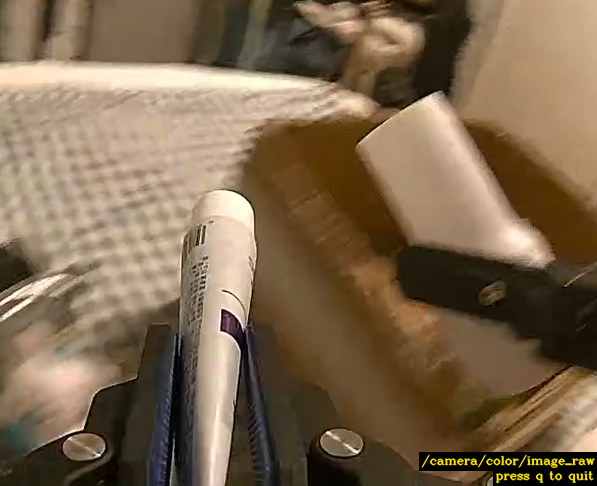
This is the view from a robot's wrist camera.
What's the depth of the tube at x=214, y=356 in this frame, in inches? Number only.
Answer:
4.8
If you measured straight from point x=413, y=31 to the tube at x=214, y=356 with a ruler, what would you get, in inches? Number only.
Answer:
68.3
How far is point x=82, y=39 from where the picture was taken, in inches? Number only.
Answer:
66.2
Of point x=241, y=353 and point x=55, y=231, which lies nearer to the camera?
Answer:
point x=241, y=353
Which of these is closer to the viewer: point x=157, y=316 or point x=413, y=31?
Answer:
point x=157, y=316
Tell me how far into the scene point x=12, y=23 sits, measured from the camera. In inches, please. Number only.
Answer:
58.7
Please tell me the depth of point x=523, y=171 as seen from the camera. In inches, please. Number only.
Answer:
17.7
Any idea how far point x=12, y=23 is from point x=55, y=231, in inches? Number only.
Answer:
57.9
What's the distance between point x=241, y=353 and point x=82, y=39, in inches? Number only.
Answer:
73.1
